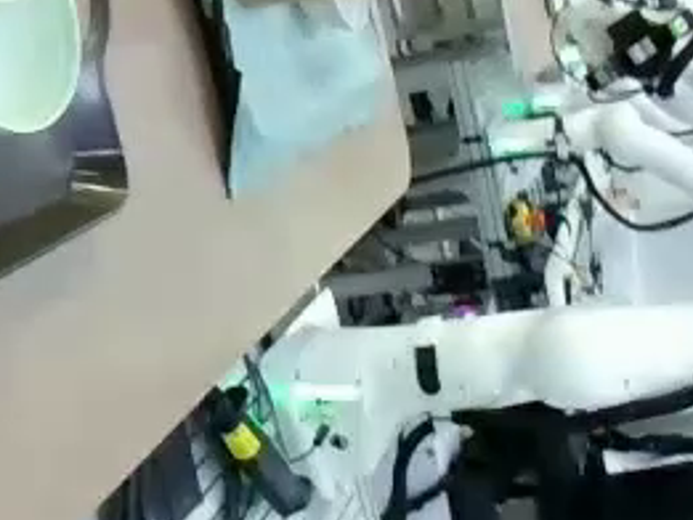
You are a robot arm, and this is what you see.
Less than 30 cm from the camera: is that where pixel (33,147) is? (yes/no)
no
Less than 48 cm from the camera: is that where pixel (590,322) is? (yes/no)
no
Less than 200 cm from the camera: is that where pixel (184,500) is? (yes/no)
yes
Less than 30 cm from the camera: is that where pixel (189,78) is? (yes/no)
no
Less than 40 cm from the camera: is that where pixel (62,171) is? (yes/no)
no
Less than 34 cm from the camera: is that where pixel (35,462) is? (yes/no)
no
